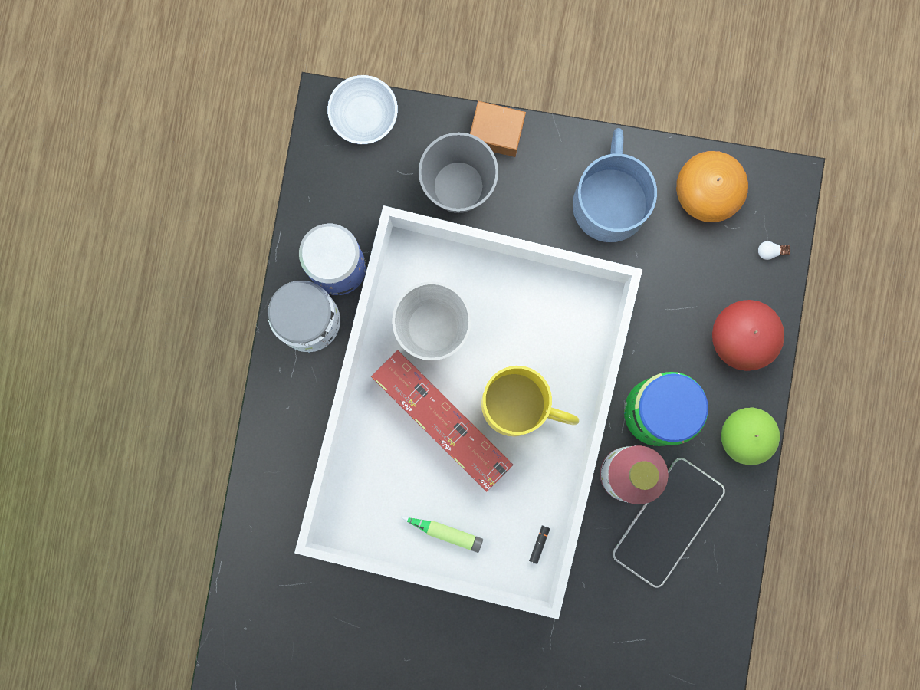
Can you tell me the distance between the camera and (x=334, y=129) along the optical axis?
1686 mm

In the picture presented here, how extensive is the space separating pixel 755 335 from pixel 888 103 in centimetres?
103.4

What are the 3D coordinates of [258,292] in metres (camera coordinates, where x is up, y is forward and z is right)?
(0.089, 2.456, -0.341)

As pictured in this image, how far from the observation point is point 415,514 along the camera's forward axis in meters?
1.675

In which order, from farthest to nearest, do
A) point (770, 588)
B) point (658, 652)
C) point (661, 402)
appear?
point (770, 588) > point (658, 652) > point (661, 402)

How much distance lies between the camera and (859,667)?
94.68 inches

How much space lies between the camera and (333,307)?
5.291 feet

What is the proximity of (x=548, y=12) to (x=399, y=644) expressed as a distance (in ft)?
4.120

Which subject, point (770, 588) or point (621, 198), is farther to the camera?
point (770, 588)

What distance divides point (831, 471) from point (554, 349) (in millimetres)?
924

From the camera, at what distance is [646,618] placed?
5.474 feet

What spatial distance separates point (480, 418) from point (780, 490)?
0.919 metres

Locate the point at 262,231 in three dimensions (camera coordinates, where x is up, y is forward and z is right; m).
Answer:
(0.192, 2.464, -0.336)

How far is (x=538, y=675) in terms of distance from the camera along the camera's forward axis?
166.3 centimetres

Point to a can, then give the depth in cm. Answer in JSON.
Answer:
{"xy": [333, 258], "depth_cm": 157.9}

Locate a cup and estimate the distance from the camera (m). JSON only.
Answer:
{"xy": [458, 172], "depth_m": 1.706}

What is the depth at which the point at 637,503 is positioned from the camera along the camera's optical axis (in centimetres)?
156.6

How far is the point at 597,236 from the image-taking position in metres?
1.682

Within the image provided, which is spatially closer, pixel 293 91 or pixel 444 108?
pixel 444 108
